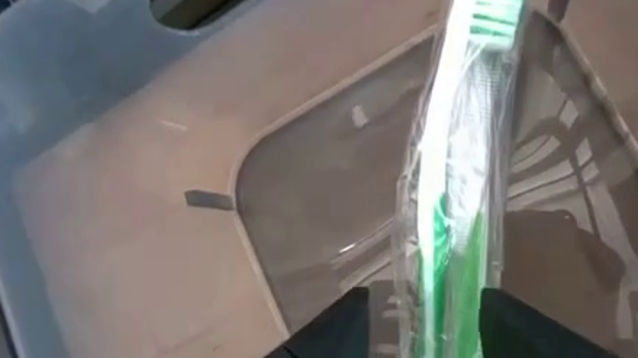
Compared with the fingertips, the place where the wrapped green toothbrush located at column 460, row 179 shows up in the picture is higher.
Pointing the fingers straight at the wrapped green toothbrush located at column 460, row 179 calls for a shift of 9 mm to the right and 27 mm up.
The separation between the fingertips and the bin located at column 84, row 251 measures 146 mm.
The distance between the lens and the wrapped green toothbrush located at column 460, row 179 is 113 mm.
